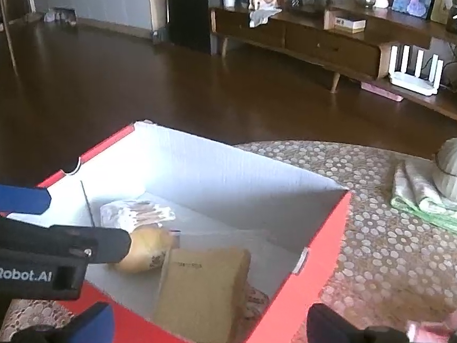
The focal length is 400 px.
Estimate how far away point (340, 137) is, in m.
1.57
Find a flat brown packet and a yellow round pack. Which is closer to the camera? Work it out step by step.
Flat brown packet: pixel (205, 295), depth ≈ 33.3 cm
Yellow round pack: pixel (146, 255), depth ≈ 38.5 cm
Compare the depths: 33.3 < 38.5
Closer to the camera: flat brown packet
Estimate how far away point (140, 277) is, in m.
0.41
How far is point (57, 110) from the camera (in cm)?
200.0
